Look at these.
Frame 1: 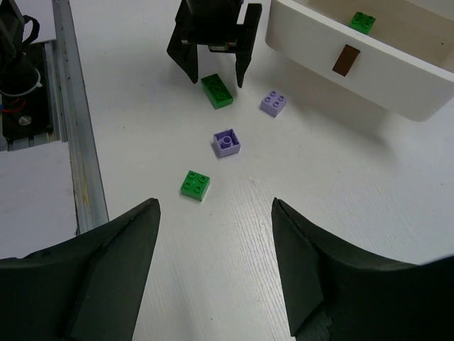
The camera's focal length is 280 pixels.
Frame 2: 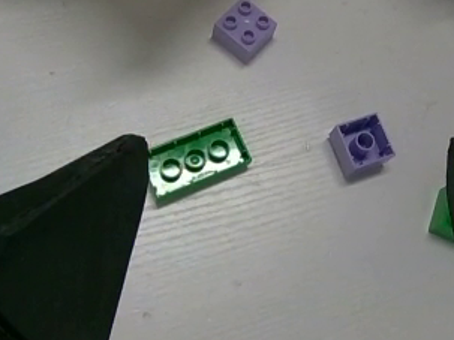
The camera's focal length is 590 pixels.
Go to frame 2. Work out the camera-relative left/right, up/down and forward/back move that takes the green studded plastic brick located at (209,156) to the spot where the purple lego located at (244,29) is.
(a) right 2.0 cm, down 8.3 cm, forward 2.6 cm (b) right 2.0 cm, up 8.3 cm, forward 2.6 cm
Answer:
b
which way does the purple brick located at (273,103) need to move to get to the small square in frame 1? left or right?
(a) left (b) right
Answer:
b
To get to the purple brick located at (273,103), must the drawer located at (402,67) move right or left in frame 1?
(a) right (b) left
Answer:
b
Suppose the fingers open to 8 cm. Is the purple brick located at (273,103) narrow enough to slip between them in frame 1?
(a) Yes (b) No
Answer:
a
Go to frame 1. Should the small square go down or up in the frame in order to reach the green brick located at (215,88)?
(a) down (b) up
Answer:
a
